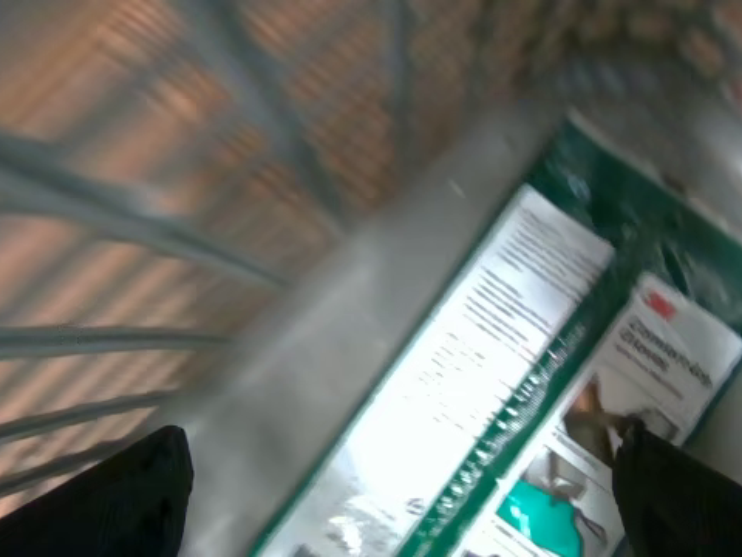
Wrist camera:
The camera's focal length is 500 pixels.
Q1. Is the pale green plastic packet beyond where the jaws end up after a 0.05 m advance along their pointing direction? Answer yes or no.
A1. yes

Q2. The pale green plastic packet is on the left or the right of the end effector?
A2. left

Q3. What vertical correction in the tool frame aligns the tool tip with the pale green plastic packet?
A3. 0.126 m down

